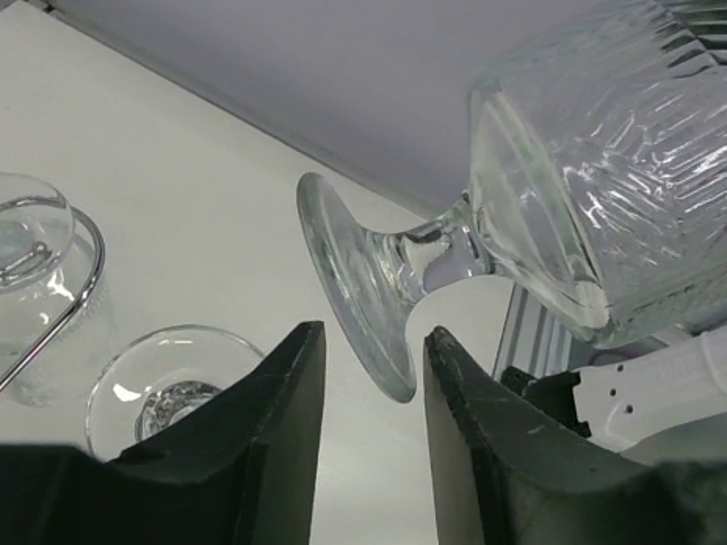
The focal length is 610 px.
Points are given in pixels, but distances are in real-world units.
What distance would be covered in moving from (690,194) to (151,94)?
28.34 inches

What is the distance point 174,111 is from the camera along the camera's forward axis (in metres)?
0.724

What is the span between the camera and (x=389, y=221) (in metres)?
0.761

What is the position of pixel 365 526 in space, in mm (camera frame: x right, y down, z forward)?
(2, 234, 564)

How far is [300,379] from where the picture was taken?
4.16 inches

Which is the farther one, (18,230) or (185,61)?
(185,61)

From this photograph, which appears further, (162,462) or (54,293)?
(54,293)

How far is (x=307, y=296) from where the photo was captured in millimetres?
664

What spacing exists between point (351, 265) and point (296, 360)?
23 millimetres

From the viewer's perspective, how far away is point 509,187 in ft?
0.394

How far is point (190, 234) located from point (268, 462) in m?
0.606

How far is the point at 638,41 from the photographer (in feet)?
0.369

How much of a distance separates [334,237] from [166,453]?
2.45 inches

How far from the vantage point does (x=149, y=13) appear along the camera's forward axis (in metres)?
0.755

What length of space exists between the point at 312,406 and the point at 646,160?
0.243ft

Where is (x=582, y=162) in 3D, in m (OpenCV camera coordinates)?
(0.039, -0.020, 0.108)

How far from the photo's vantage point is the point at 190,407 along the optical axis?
22.3cm

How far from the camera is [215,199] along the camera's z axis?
68.2 centimetres

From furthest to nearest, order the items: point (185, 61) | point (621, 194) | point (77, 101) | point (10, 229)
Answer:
point (185, 61), point (77, 101), point (10, 229), point (621, 194)

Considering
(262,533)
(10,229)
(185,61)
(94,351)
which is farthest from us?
(185,61)

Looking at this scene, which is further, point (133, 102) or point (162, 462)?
point (133, 102)

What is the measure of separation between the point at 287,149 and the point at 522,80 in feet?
2.179

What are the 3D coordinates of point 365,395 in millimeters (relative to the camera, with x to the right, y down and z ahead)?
(2, 126, 630)
